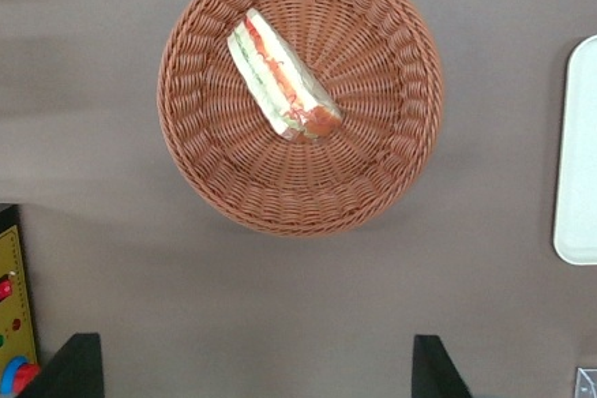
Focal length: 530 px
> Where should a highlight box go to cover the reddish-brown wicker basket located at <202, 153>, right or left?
left
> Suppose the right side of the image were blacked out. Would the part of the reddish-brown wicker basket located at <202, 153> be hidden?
no
